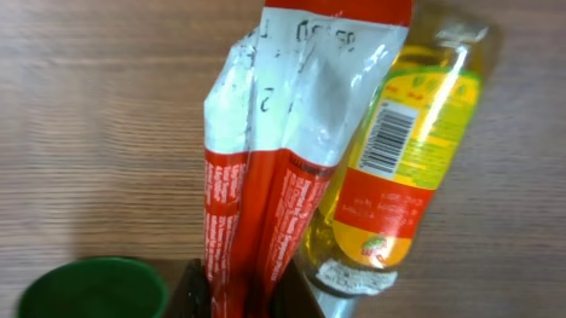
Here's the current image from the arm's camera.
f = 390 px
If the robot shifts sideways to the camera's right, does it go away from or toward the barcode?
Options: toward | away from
toward
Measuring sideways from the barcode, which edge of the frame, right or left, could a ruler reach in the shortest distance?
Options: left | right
right
